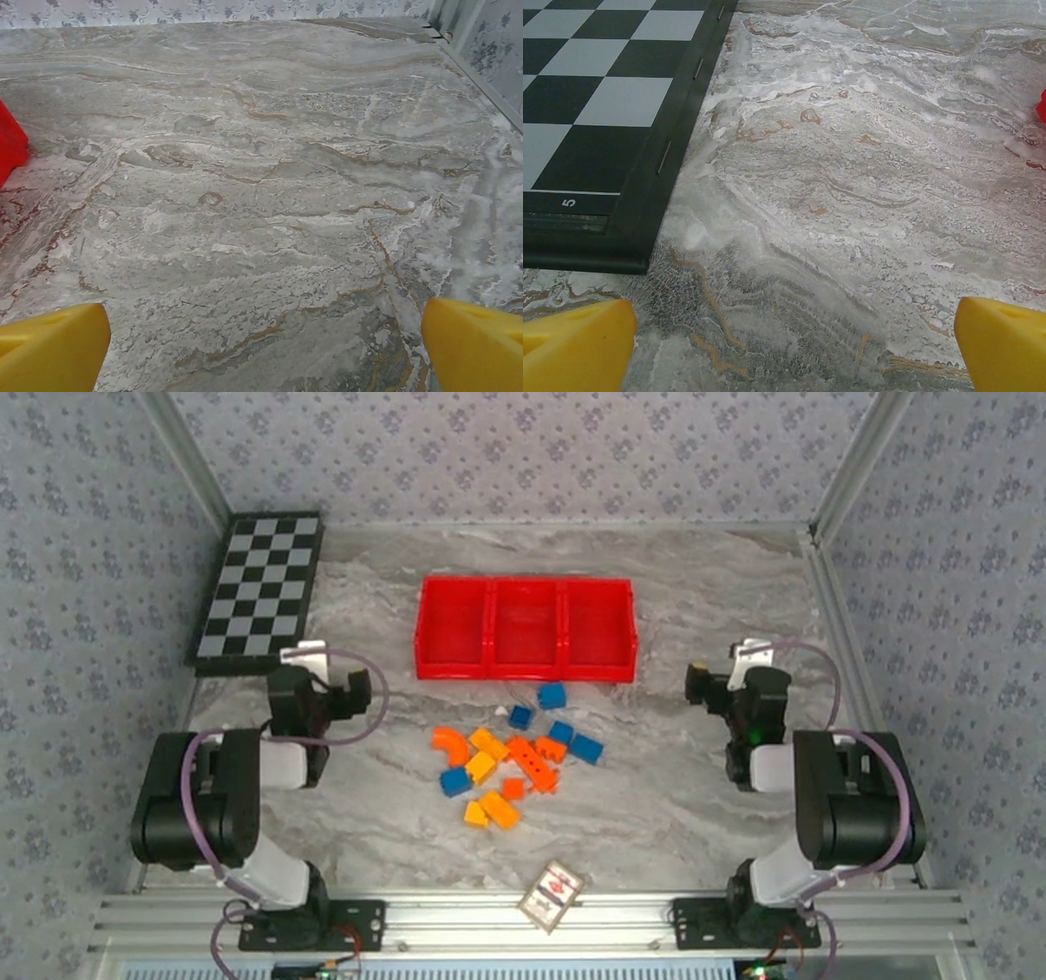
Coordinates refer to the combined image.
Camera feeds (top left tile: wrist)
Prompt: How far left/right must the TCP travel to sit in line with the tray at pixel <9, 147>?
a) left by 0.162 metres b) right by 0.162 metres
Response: a

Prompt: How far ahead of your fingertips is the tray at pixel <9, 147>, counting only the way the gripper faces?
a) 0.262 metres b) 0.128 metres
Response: b

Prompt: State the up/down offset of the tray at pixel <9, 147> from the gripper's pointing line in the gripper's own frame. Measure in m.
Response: up by 0.014 metres

